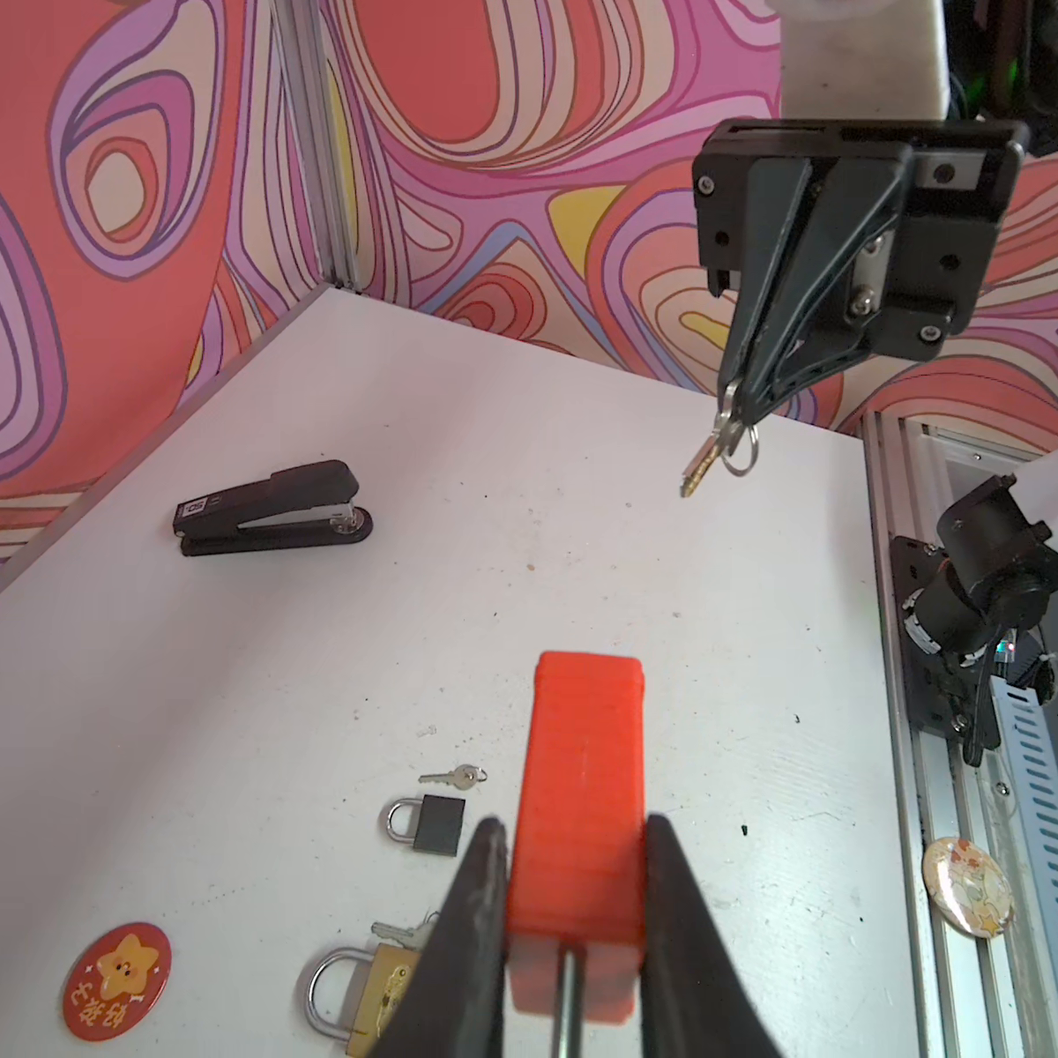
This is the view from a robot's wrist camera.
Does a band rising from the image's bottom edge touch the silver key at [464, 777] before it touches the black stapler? yes
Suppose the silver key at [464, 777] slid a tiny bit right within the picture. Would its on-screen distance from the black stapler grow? yes
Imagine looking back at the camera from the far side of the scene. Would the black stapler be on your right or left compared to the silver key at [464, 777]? right
